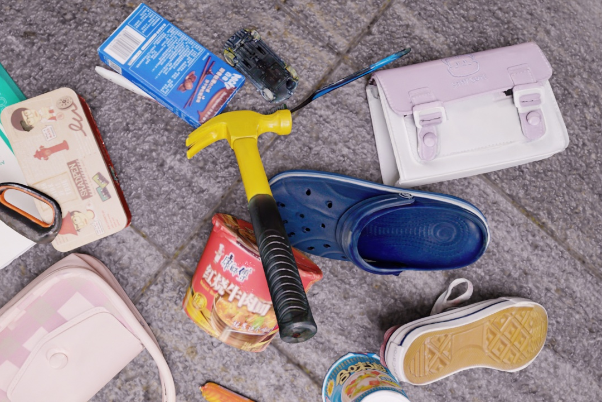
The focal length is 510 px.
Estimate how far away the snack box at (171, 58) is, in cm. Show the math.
Opposite edges: (115, 29), (224, 108)
Real size parallel to the image plane: about 16.2 cm
Apparent size = sqrt((224 - 115)^2 + (108 - 29)^2) = 135 px
Depth = focal length * real size / apparent size = 510 * 16.2 / 135 = 61.2 cm
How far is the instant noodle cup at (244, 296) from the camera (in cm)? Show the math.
Opposite edges: (212, 217), (321, 278)
Real size parallel to the image plane: about 14.0 cm
Apparent size = sqrt((321 - 212)^2 + (278 - 217)^2) = 125 px
Depth = focal length * real size / apparent size = 510 * 14.0 / 125 = 57.1 cm
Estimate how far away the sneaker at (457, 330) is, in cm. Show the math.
Opposite edges: (381, 344), (547, 320)
Real size parallel to the image plane: about 19.8 cm
Apparent size = sqrt((547 - 381)^2 + (344 - 320)^2) = 168 px
Depth = focal length * real size / apparent size = 510 * 19.8 / 168 = 60.1 cm
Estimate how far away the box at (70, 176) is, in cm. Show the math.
Opposite edges: (37, 96), (98, 240)
Real size parallel to the image plane: about 17.9 cm
Apparent size = sqrt((98 - 37)^2 + (240 - 96)^2) = 156 px
Depth = focal length * real size / apparent size = 510 * 17.9 / 156 = 58.5 cm
